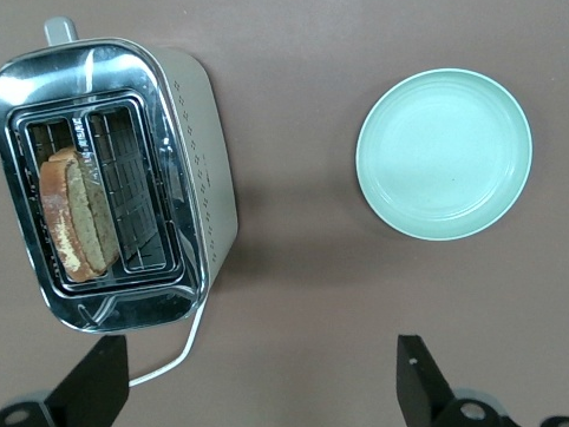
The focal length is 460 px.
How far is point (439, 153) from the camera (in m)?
0.535
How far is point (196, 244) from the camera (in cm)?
38.4
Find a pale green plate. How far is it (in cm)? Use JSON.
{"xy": [445, 148], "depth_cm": 53.3}
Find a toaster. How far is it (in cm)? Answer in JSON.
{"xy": [132, 106], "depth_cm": 35.8}
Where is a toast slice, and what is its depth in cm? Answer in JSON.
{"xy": [72, 196], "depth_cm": 34.7}
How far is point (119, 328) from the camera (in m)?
0.402
